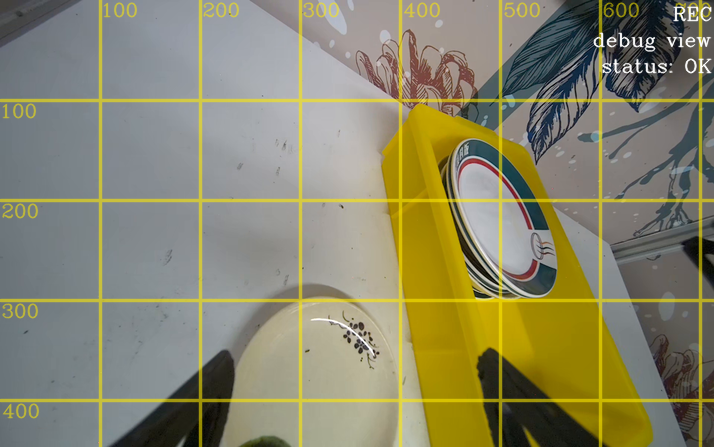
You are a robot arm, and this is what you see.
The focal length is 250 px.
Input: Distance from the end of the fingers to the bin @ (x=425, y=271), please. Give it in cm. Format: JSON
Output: {"estimate_cm": 18.9}
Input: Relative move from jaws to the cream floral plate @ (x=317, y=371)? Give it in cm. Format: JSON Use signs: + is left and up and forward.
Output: {"left_cm": 3.2, "up_cm": -12.7, "forward_cm": 8.2}
